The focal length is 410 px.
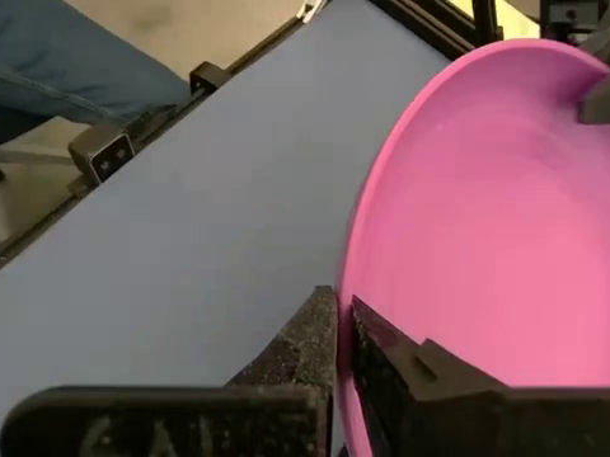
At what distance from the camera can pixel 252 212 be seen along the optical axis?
1.327 feet

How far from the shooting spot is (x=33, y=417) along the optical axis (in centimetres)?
3.6

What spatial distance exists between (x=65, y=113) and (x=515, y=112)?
23.20 inches

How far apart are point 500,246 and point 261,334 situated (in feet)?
0.839

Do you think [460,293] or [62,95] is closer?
[460,293]

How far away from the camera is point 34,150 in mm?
784

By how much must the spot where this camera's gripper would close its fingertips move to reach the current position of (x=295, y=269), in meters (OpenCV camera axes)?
(-0.017, 0.020, 0.282)

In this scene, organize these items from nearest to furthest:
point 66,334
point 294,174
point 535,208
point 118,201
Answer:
point 535,208
point 66,334
point 118,201
point 294,174

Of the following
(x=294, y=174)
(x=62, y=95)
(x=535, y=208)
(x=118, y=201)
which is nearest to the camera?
(x=535, y=208)

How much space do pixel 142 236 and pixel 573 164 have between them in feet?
1.077

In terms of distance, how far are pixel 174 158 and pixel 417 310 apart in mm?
336

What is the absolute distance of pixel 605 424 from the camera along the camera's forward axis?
0.120ft

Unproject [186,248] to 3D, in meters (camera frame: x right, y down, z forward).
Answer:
(-0.109, 0.018, 0.375)

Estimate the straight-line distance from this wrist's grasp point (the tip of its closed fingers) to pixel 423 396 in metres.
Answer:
0.054

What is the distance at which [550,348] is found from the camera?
0.147 metres

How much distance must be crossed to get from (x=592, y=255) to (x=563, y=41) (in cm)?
15.1

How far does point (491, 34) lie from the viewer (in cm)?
51.9

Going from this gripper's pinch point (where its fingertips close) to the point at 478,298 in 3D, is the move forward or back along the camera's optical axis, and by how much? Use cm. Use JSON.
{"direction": "forward", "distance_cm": 2.9}

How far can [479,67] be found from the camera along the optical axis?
0.134 meters

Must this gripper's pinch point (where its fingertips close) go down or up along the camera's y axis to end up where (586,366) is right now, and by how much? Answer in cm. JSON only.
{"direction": "down", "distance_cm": 3.0}

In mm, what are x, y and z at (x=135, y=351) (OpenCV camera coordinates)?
(-139, 100, 331)

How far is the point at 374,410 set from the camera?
76 millimetres

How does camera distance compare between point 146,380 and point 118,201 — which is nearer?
point 146,380

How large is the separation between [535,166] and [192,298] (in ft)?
0.945

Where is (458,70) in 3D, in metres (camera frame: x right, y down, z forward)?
(0.047, -0.049, 0.128)

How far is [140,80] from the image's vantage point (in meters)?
0.575

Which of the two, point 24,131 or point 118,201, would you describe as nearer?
point 118,201
